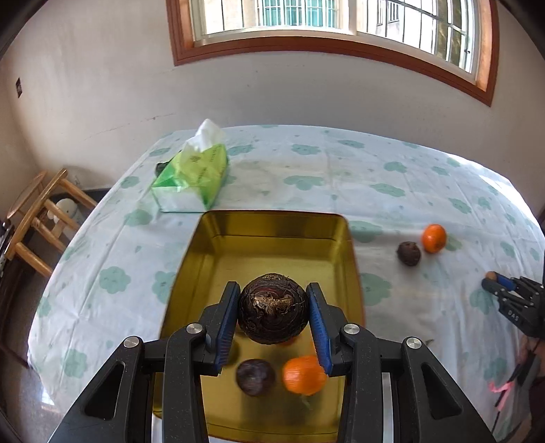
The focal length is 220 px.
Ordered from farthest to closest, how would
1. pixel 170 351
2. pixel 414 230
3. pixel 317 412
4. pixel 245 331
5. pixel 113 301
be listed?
1. pixel 414 230
2. pixel 113 301
3. pixel 317 412
4. pixel 245 331
5. pixel 170 351

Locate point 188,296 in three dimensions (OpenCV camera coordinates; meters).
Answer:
(-0.094, 0.083, 0.217)

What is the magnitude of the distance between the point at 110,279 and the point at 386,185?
495 millimetres

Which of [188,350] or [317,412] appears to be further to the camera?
[317,412]

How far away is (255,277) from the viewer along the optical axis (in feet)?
0.809

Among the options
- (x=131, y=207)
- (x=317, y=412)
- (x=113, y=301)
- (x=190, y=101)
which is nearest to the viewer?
(x=317, y=412)

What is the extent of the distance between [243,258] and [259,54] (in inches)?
32.63

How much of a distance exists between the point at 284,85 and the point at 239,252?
77.8 cm

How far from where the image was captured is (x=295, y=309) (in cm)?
10.0

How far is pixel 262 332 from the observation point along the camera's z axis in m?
0.098

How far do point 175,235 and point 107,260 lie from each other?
131 millimetres

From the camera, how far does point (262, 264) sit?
0.258m

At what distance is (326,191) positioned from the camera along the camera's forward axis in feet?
1.147

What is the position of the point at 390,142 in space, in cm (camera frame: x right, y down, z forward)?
(32.2, -22.2, 49.9)

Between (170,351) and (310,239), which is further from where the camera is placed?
(310,239)

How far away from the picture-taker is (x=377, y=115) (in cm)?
77.1

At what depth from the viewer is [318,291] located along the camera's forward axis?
0.106 meters

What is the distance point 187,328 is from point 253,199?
0.926 feet

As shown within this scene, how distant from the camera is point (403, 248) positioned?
24.6 centimetres

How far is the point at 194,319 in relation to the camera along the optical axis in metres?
0.210

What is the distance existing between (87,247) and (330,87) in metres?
0.939

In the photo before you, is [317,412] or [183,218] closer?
[317,412]

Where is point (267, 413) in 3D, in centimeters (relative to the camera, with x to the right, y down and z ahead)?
(-0.5, 17.7, 14.0)
